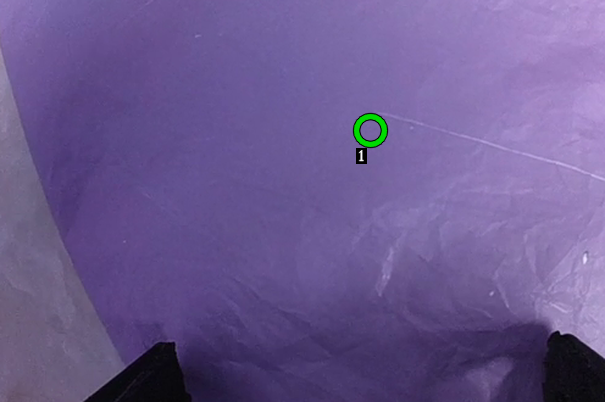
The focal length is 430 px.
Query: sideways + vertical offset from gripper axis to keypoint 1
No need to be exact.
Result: right: 0cm; up: 5cm
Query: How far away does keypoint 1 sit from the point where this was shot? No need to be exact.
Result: 11cm
